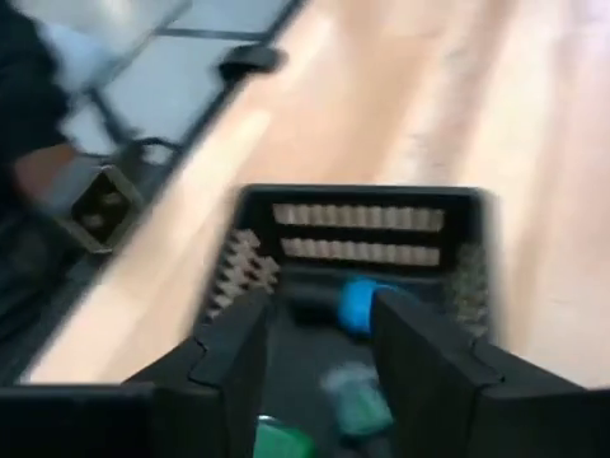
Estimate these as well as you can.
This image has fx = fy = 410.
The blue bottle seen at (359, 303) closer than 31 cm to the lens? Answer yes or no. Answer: Yes.
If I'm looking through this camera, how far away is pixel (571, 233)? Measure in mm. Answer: It's roughly 214 mm from the lens.
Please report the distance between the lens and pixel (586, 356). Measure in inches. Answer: Around 7.1 in.
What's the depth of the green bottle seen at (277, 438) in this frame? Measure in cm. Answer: I'd say 16.6 cm.
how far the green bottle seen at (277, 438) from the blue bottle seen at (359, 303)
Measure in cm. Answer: The distance is about 6.9 cm.
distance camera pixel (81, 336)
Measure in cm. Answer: Around 23.1 cm.
